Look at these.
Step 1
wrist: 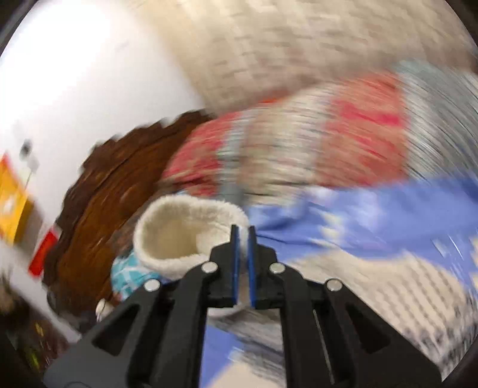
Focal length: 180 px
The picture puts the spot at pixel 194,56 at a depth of 1.10 m.
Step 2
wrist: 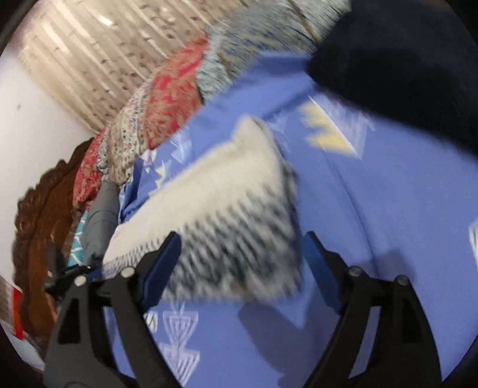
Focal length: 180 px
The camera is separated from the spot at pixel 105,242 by 0.46 m.
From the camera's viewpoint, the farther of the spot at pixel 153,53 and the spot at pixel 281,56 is the spot at pixel 153,53.
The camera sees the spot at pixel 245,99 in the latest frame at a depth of 0.35 m.
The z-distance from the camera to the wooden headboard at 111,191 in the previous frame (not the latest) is 0.86 m.
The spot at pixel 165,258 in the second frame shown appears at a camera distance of 0.09 m.
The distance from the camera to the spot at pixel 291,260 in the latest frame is 0.15 m.
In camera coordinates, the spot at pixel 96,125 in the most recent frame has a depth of 1.12 m.
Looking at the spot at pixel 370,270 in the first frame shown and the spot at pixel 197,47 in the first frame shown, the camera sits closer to the spot at pixel 370,270 in the first frame shown.
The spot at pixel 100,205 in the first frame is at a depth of 0.81 m.
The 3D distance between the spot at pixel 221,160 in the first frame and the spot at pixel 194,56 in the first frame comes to 0.98 m.
